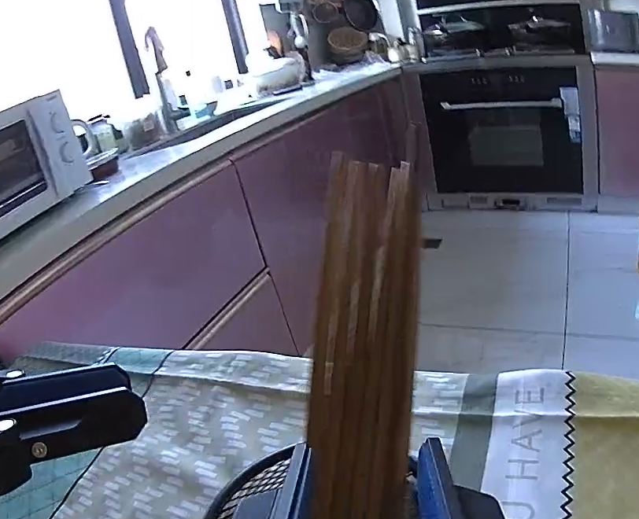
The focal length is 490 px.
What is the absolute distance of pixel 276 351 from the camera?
1.331 metres

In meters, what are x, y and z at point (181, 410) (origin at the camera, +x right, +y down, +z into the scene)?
(-0.113, 0.117, 0.363)

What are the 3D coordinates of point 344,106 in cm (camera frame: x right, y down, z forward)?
(8.4, -57.8, 175.5)

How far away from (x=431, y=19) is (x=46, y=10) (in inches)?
74.09

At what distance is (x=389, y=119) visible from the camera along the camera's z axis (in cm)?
220.0

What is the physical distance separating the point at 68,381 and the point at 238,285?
1040mm

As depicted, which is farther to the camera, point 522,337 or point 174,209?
point 522,337

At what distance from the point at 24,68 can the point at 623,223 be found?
2.496 m

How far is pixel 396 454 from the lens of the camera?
0.500ft

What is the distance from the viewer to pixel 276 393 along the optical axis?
350mm

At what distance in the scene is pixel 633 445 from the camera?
0.722ft

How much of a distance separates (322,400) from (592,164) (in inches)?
90.61

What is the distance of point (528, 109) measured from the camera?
6.684 ft

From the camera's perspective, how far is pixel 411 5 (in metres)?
2.514

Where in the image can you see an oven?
(503, 134)

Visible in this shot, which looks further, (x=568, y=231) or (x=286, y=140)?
(x=568, y=231)

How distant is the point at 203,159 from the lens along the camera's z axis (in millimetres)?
1083

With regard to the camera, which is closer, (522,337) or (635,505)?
(635,505)
